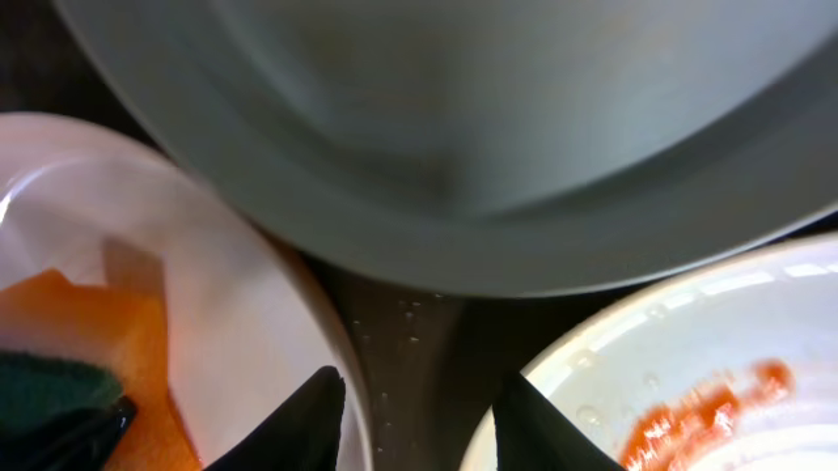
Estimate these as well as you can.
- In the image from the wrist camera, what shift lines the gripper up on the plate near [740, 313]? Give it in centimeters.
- 7.6 cm right, then 1.3 cm up
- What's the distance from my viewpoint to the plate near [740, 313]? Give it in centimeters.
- 9.9 cm
